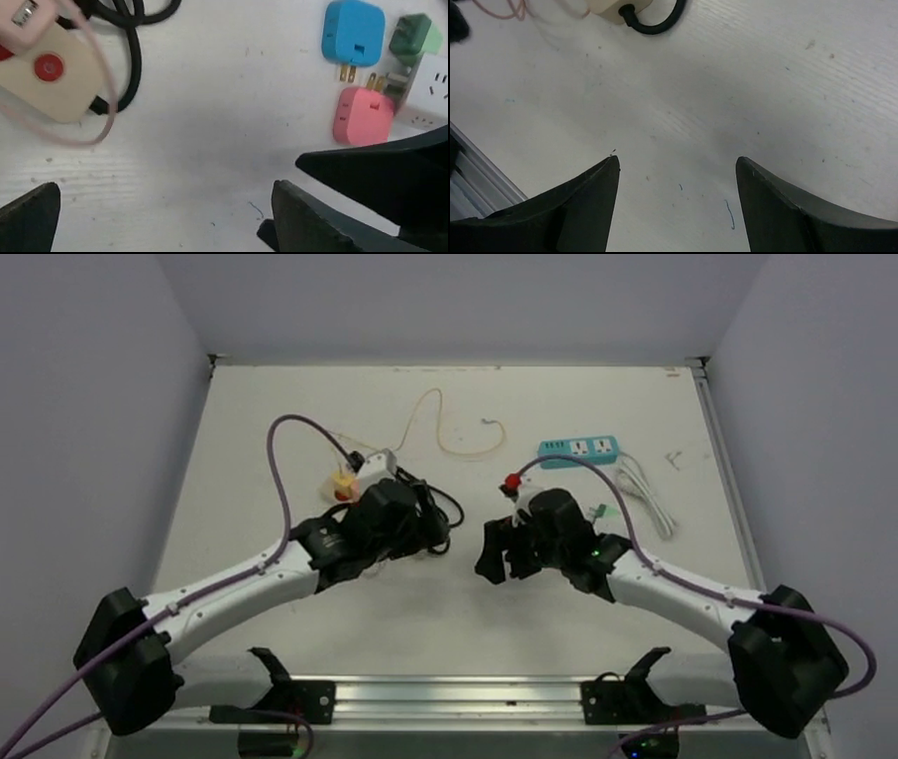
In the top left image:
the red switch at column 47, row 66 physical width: 1.5 centimeters
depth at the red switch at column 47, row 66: 20.7 centimeters
